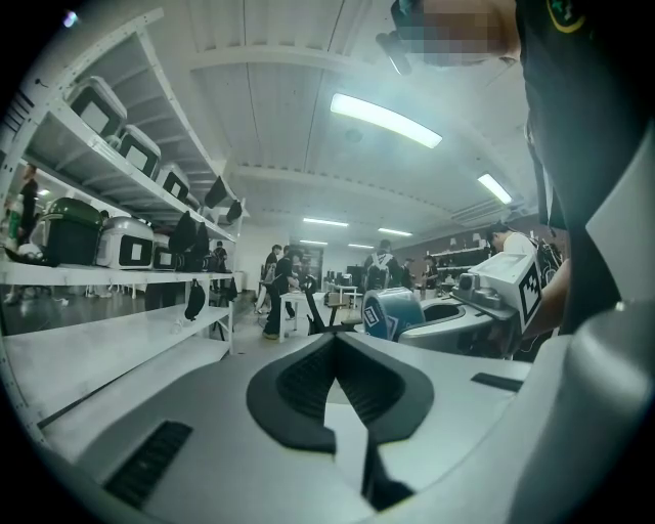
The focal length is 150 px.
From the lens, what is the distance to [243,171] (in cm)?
219.1

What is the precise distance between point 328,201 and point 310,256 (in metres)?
1.838

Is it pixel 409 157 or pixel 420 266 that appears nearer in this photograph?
pixel 409 157

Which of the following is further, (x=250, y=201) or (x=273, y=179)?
(x=250, y=201)

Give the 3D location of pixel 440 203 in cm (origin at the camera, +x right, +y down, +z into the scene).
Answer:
(244.8, -123.5, 291.3)

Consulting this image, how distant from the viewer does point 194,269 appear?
1.033m

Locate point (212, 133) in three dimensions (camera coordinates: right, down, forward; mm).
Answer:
(-1364, -1454, 1239)

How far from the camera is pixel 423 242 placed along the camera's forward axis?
14.325 feet

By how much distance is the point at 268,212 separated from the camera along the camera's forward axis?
3849 mm

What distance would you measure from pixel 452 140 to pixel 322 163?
1856 mm

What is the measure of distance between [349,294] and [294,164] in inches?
153.24

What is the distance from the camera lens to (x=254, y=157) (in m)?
2.009

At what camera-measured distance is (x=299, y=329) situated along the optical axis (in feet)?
9.162

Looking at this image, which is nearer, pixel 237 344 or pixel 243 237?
pixel 237 344

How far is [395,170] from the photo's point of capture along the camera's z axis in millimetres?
2188

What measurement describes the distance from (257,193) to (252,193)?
116mm

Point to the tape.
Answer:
[391, 313]

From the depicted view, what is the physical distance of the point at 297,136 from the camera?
5.492 ft
